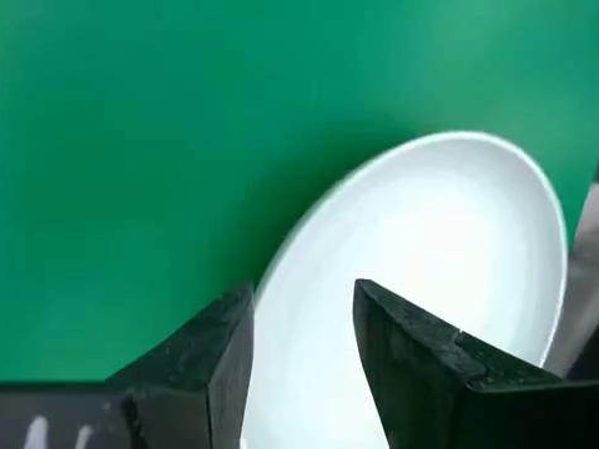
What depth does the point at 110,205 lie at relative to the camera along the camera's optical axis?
0.135 meters

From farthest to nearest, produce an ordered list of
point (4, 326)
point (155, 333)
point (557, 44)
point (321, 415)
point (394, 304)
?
1. point (557, 44)
2. point (321, 415)
3. point (155, 333)
4. point (4, 326)
5. point (394, 304)

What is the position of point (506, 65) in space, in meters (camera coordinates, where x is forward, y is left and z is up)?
(0.229, -0.112, 0.087)

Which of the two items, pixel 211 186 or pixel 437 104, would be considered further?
pixel 437 104

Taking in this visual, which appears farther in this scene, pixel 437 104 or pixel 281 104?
pixel 437 104

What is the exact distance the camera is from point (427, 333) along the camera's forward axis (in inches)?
2.86

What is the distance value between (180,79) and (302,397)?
0.150m

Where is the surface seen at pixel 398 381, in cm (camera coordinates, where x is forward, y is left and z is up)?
(7.7, -1.8, -3.0)

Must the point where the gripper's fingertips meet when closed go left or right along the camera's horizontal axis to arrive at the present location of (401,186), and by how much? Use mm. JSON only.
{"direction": "right", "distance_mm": 48}

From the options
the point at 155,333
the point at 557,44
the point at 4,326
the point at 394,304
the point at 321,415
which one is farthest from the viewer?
the point at 557,44

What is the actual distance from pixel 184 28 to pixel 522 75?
193mm

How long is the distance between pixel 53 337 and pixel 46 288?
18mm

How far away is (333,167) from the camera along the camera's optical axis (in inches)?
7.18

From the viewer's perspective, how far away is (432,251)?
0.737ft

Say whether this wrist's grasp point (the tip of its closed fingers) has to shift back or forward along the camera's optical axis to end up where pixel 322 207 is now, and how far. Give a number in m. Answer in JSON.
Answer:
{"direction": "forward", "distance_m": 0.055}

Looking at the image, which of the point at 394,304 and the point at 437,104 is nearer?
the point at 394,304

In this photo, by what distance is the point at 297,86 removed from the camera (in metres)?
0.165

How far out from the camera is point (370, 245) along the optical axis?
0.657ft

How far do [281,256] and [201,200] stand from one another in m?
0.038

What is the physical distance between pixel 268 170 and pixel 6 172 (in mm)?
91

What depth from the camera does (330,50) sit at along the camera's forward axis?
16.9 cm

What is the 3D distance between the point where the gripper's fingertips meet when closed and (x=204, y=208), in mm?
64

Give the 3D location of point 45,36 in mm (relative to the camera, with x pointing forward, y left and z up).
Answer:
(116, 77, 57)

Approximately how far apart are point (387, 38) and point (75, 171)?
0.141 m

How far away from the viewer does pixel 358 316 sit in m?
0.098

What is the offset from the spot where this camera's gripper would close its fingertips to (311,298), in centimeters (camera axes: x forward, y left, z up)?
(7.6, -0.4, -1.4)

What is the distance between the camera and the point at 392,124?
195mm
